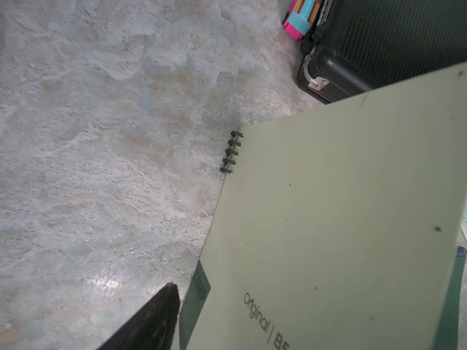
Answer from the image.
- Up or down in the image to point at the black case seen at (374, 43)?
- The gripper should go up.
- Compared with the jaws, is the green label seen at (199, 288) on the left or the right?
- It's left for the green label seen at (199, 288).
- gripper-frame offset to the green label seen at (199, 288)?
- Move the gripper 61 mm left, 85 mm down and 60 mm forward.
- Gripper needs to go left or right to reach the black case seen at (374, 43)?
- Looks like right.
